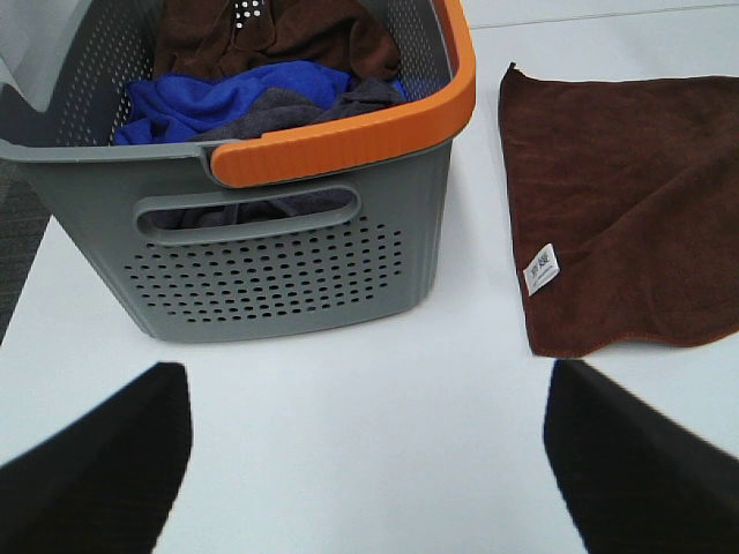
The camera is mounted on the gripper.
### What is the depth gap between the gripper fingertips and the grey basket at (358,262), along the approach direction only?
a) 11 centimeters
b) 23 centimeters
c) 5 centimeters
b

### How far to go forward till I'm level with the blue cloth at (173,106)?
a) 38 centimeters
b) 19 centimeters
a

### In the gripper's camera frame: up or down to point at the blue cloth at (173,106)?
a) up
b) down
a

